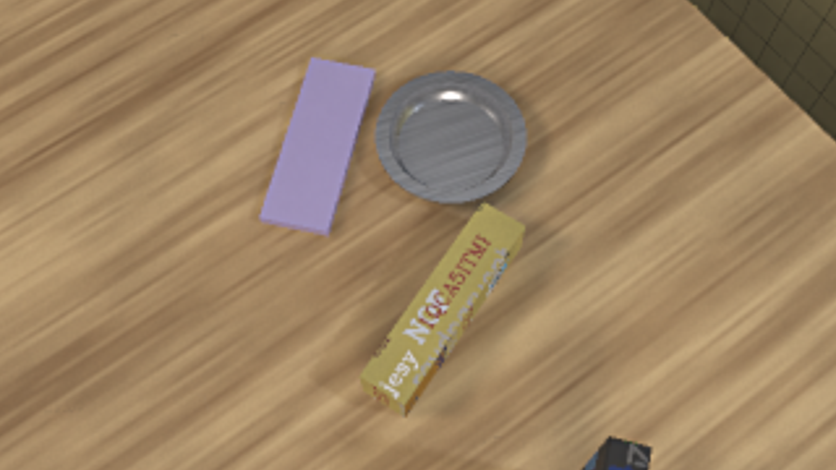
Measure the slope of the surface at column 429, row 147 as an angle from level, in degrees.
0
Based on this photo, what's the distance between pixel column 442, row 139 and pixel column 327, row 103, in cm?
5
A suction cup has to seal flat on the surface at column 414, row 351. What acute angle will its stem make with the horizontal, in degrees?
90
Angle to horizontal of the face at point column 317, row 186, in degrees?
0
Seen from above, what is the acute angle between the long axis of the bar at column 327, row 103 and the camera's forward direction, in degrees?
15
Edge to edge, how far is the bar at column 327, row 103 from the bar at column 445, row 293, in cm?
4
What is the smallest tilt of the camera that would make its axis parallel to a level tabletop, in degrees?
65
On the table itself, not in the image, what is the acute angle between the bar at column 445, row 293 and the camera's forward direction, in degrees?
35
